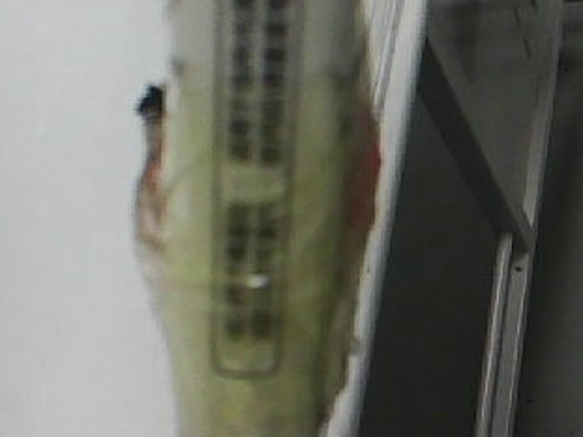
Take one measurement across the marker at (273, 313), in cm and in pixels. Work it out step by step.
Real span ≈ 1.8 cm
Edges: (153, 309), (354, 317)
Apparent span = √((354 − 153)² + (317 − 309)²) = 201 px
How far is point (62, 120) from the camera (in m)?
0.263
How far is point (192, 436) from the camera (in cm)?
8.5
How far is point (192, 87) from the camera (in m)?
0.069
